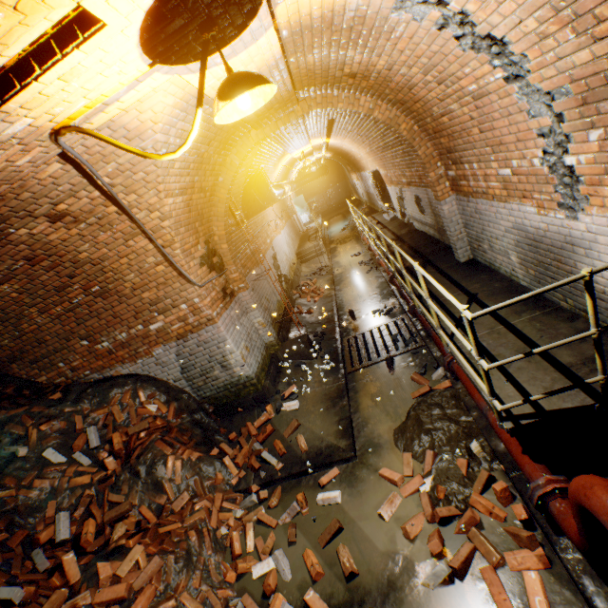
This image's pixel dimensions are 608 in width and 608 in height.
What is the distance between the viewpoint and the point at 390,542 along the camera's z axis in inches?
128

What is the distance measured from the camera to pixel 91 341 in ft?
17.9

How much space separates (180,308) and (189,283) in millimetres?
514

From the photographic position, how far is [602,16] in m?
1.67

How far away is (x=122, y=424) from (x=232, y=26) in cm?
568

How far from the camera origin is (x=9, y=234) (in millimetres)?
3533

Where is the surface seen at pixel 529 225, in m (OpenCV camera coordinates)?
(2.69, -0.93, 3.62)

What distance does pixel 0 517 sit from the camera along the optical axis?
371 centimetres

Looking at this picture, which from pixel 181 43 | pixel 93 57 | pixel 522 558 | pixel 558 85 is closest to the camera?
pixel 93 57

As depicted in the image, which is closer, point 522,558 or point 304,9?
point 304,9

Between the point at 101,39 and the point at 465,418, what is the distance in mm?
4979

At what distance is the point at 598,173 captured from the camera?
2.39 m

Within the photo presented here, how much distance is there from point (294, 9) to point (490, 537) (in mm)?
4964

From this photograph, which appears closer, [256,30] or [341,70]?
[256,30]

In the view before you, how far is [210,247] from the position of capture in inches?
221

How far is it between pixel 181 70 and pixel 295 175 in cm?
2138

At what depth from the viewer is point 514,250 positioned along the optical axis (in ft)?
13.9

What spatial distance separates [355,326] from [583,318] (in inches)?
188

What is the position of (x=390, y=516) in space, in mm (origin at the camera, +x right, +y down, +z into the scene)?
(992, 2424, 3471)

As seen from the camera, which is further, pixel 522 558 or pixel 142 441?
pixel 142 441

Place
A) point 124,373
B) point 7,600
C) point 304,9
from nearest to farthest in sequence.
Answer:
point 304,9 → point 7,600 → point 124,373

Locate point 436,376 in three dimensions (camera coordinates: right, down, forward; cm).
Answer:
(216, 118, 495)

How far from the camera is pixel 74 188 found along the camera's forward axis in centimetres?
325
